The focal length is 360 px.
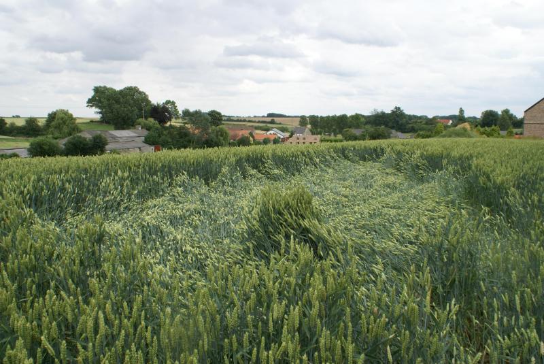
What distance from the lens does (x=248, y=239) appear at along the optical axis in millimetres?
3926

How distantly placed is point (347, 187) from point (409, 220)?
2541mm

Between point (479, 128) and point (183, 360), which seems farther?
point (479, 128)

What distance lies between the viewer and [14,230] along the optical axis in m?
3.62

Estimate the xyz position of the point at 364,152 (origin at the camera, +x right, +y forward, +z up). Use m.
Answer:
(3.17, 12.44, 1.03)

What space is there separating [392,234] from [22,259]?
3214mm

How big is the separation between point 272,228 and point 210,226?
0.94 m

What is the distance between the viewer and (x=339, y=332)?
1611 mm

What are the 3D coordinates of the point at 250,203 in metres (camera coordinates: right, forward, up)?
(-0.31, 5.27, -0.32)

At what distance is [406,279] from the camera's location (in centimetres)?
273

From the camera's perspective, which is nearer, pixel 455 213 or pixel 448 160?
pixel 455 213

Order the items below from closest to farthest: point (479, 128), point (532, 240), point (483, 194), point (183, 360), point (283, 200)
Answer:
point (183, 360)
point (532, 240)
point (283, 200)
point (483, 194)
point (479, 128)

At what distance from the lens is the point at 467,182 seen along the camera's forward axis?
6648mm

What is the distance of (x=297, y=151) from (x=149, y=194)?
496 centimetres

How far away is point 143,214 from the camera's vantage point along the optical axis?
16.3ft

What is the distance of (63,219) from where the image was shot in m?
5.28

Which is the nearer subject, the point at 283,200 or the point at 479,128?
the point at 283,200

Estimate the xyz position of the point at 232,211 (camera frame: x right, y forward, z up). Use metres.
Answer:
(-0.55, 5.00, -0.41)

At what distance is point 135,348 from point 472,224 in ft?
11.3

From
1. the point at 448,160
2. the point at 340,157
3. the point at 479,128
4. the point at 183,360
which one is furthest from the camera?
the point at 479,128

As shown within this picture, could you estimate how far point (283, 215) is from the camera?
13.4ft

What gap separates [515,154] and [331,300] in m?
9.04

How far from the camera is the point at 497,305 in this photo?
2.21 metres
